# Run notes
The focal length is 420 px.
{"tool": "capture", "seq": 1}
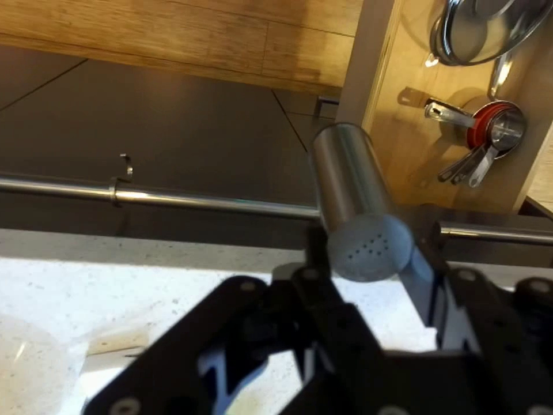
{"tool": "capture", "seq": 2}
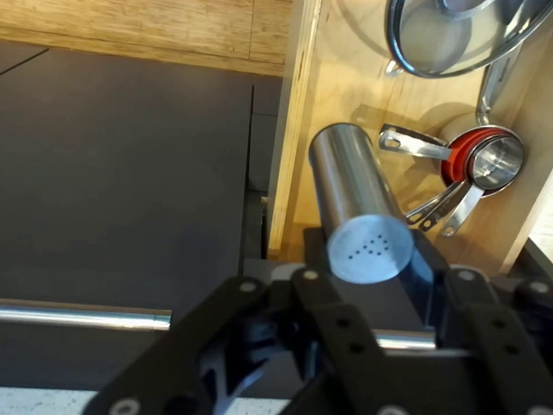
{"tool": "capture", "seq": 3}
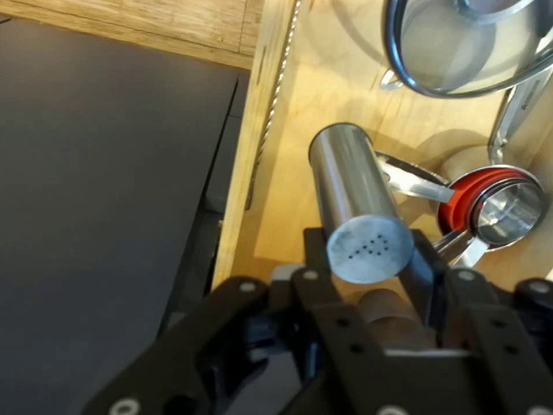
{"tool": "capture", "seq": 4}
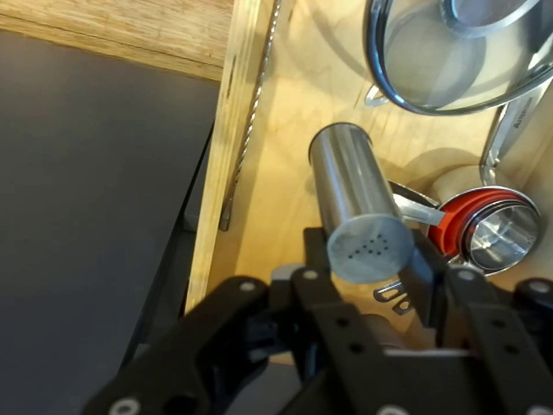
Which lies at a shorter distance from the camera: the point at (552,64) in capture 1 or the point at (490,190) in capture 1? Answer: The point at (552,64) in capture 1.
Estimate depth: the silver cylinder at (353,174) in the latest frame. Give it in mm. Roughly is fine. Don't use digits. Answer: One hundred seventy-eight millimetres.
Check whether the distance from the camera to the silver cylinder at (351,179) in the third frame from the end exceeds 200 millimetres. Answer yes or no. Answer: No.
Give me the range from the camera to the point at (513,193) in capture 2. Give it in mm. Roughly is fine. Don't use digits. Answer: Four hundred forty-two millimetres.
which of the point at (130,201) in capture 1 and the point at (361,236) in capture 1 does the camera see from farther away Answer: The point at (130,201) in capture 1.
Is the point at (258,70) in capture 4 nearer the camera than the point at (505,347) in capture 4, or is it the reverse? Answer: The point at (505,347) in capture 4.
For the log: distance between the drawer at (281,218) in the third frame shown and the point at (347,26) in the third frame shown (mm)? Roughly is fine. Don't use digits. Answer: One hundred seventy-eight millimetres.
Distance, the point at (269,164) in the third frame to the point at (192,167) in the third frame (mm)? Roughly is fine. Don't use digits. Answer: One hundred forty-three millimetres.
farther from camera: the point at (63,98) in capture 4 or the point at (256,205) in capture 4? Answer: The point at (63,98) in capture 4.
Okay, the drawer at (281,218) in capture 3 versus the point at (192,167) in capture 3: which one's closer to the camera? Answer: The drawer at (281,218) in capture 3.
